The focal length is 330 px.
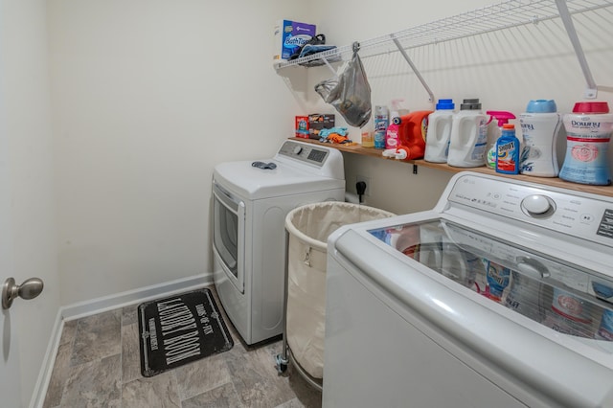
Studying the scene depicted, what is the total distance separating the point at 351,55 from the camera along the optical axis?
2.10 metres

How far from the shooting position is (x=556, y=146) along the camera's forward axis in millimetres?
1160

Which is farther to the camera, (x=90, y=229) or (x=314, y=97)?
(x=314, y=97)

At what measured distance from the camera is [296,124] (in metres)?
2.58

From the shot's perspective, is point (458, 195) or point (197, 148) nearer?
point (458, 195)

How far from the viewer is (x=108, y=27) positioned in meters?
1.95

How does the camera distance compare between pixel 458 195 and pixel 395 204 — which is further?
pixel 395 204

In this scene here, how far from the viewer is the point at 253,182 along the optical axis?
1.78 metres

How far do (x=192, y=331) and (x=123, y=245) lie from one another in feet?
2.48

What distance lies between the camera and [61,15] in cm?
184

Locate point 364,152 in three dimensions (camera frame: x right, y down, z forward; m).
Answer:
(0.31, -0.27, 1.78)

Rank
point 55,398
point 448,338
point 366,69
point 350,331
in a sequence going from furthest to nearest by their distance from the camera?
point 366,69 > point 55,398 > point 350,331 > point 448,338

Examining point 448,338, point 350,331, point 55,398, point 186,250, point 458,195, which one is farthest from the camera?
point 186,250

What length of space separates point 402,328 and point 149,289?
2.10 metres

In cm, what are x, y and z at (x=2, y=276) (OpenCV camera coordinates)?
(-65, 15, 71)

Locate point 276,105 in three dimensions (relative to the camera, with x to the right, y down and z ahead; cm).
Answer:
(-23, -74, 253)

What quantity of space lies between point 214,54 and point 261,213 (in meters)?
1.24

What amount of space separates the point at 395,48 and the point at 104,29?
5.45 feet

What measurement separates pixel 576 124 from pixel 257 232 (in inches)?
53.3

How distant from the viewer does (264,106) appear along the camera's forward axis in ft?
8.15

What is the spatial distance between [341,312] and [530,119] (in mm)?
858

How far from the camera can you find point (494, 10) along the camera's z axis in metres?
1.22

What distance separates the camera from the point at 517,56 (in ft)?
4.14
